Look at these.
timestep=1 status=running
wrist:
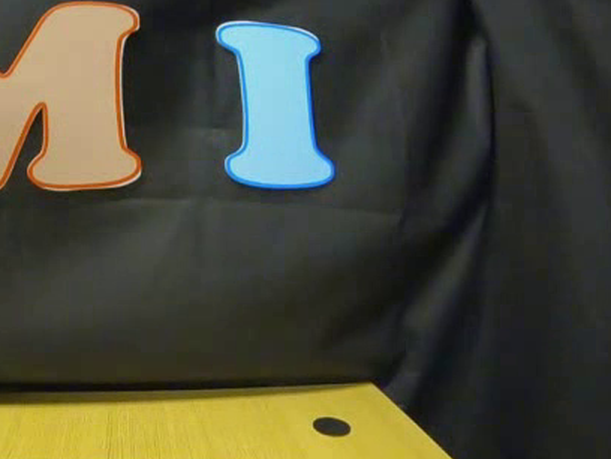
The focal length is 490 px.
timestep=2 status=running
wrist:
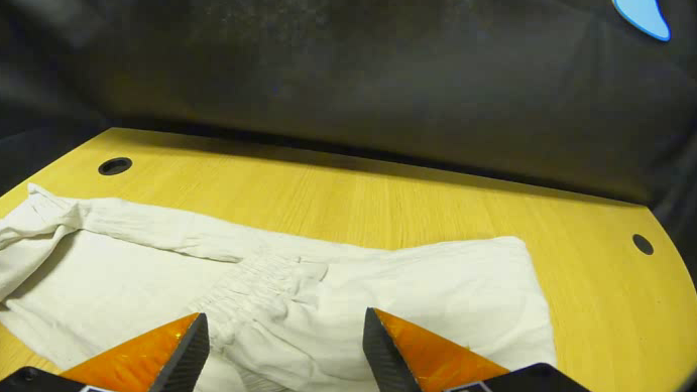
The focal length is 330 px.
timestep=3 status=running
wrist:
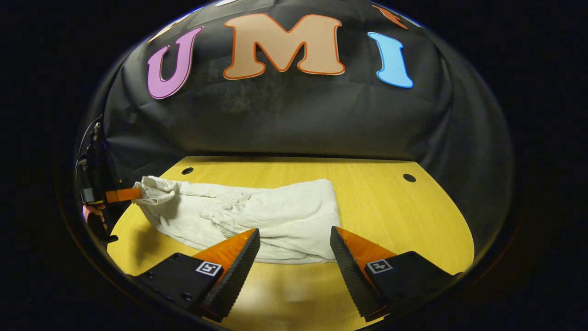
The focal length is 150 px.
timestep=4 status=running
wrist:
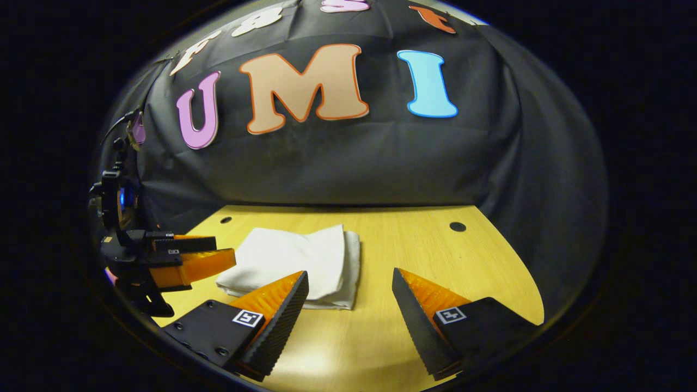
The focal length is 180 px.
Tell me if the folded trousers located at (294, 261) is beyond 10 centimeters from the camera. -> Yes
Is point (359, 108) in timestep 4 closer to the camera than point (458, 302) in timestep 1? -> Yes
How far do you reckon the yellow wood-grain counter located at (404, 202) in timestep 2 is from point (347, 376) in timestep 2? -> Approximately 30.5 centimeters
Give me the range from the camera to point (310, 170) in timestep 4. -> Approximately 56.1 centimeters
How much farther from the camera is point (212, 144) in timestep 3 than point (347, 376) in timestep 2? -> 35.8 centimeters
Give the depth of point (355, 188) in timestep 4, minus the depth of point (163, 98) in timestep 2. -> 17.3 centimeters
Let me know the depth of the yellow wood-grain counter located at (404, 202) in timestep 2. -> Approximately 43.9 centimeters
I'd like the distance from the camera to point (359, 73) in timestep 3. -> Approximately 35.3 centimeters
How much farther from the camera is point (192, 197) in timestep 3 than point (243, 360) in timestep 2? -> 19.8 centimeters
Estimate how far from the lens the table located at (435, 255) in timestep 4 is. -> Approximately 37.5 centimeters
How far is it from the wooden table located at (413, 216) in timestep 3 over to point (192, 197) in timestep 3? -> Approximately 64.1 centimeters
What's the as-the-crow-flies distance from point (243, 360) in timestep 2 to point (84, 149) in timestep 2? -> Approximately 56.8 centimeters
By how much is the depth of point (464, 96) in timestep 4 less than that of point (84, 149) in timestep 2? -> 8.0 centimeters
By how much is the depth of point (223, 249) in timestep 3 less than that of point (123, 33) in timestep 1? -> 45.9 centimeters
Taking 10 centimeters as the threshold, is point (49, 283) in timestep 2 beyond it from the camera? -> Yes
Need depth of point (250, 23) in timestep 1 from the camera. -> Approximately 64.3 centimeters
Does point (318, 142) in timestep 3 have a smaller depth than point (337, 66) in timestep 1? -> Yes
